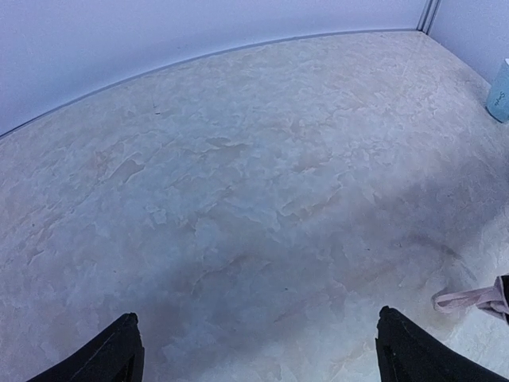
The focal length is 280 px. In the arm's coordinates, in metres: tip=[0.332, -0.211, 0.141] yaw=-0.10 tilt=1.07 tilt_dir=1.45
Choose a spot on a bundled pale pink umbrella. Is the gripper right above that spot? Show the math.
Bundled pale pink umbrella: at (488, 298)
Where the gripper would land: (251, 349)
Offset right in the picture: about 0.250 m
Offset up in the picture: about 0.012 m
Picture right, in the arm's axes = (cos(yaw), sin(yaw)) = (cos(-0.10), sin(-0.10)) = (0.995, -0.100)
Picture up, in the arm's axes = (-sin(yaw), cos(yaw)) = (0.100, 0.995)
Move = offset right * picture right + offset up * picture up = 0.250 * (0.995, -0.100) + 0.012 * (0.100, 0.995) = (0.250, -0.013) m
New position = tip + move = (0.332, -0.211) + (0.250, -0.013) = (0.582, -0.224) m
Distance to move = sqrt(0.250^2 + (-0.013)^2) = 0.250 m
Lined up (within 0.02 m)? 0.250 >= 0.02, so no
